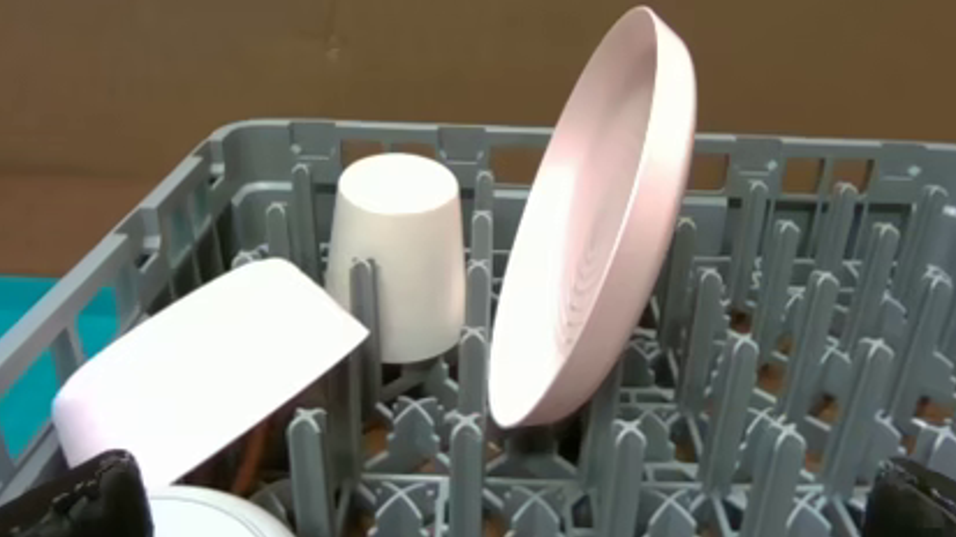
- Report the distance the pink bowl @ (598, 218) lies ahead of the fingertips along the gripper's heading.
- Something like 0.254 m.
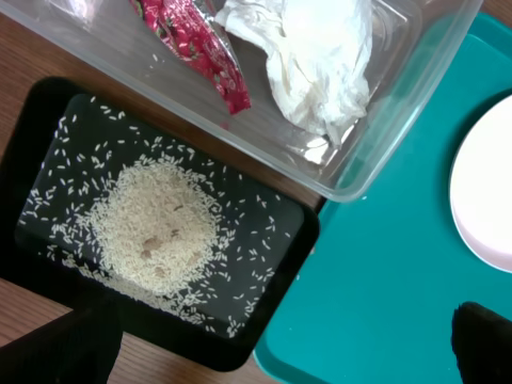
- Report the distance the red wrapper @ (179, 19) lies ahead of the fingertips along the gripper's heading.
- Something like 0.240 m.
